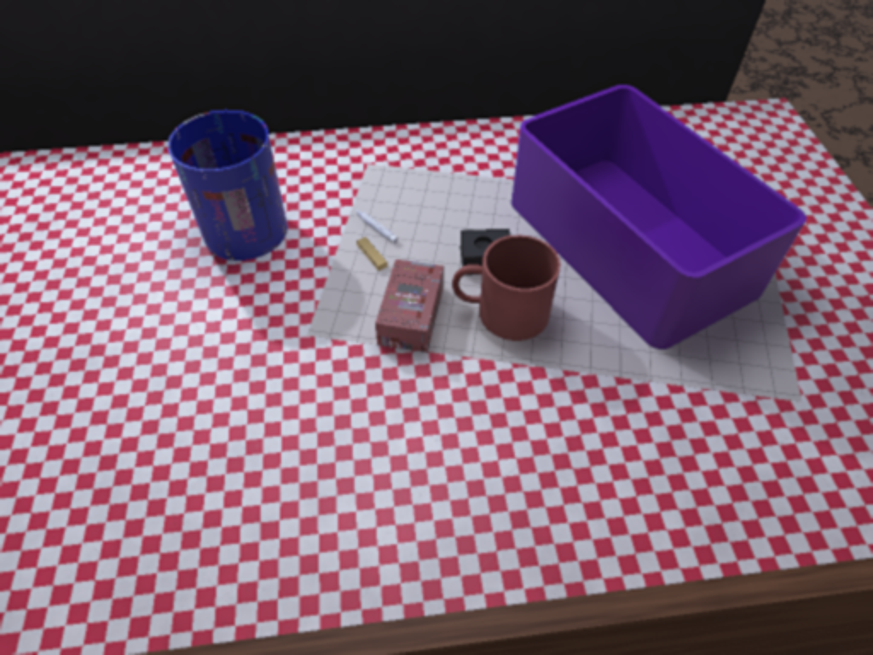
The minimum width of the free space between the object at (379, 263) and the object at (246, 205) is 4.1 inches.
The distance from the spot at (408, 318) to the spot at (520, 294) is 5.5 inches.
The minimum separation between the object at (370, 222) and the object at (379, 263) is 0.9 inches.
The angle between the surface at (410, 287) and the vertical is 90 deg.
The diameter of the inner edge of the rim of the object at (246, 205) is 4.7 inches.
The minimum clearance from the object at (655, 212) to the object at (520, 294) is 2.7 inches.
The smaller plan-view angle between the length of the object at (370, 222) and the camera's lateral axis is 46 deg.
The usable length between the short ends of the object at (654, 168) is 12.6 inches.
